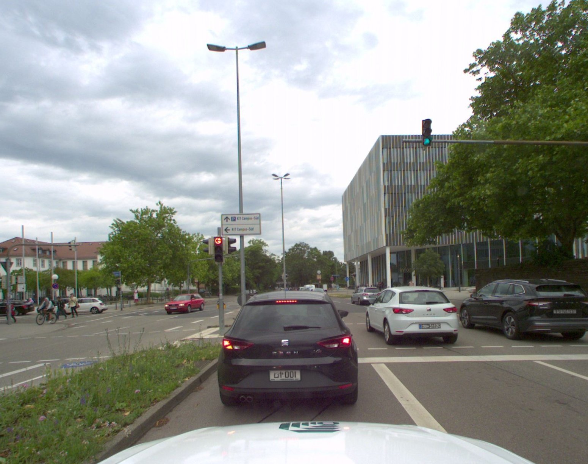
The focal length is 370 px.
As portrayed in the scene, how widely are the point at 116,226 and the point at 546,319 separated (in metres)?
44.9

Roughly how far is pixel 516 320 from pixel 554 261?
12.1 metres

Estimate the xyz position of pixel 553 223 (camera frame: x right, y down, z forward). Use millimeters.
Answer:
(16919, -533, 23782)

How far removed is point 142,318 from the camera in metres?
24.1

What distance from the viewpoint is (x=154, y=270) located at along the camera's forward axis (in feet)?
140

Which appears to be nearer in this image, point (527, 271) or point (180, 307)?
point (527, 271)

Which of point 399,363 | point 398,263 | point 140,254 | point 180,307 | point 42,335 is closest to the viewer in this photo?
point 399,363

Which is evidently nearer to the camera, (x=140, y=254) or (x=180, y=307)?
(x=180, y=307)

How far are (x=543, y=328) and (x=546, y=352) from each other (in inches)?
35.9

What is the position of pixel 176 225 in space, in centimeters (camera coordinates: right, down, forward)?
(-1424, -61, 4554)

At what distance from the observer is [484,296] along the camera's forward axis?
11.1 metres

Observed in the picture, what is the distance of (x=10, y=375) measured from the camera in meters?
7.11

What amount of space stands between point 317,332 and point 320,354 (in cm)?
25

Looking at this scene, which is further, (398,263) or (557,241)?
(398,263)

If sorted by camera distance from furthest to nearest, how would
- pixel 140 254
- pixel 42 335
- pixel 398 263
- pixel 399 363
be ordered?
pixel 398 263 > pixel 140 254 > pixel 42 335 > pixel 399 363

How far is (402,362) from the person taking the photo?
21.8 ft

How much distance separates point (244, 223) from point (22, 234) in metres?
40.7

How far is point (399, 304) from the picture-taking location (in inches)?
328

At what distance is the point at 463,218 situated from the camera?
78.6 ft

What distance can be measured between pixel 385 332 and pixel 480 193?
388 inches

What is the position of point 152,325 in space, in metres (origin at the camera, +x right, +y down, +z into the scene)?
(-6.99, 4.60, 17.93)

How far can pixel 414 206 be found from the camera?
22389mm

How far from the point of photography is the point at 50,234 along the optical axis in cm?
4966
